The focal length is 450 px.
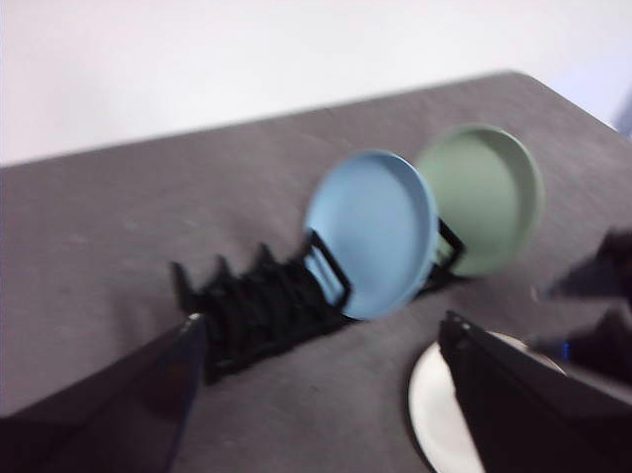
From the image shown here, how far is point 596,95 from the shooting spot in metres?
1.368

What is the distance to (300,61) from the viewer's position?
2.733 ft

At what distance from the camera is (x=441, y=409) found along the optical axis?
492 mm

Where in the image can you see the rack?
(258,307)

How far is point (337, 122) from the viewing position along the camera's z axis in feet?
2.937

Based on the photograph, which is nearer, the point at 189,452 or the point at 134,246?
the point at 189,452

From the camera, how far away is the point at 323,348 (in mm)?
542

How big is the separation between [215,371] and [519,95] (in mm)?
922

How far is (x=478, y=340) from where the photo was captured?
0.109 meters

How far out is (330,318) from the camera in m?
0.542

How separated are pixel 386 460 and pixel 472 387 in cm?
39.9

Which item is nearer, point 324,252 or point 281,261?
point 324,252

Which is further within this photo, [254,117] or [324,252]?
[254,117]

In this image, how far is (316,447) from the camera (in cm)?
46.3

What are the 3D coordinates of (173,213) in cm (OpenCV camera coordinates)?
(-21.1, -3.5, 67.7)

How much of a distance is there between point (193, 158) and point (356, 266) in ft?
1.227

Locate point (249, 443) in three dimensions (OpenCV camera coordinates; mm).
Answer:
(-67, 210, 461)

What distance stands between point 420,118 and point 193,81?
0.452 m

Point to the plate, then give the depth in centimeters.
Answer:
(431, 416), 48.5 centimeters
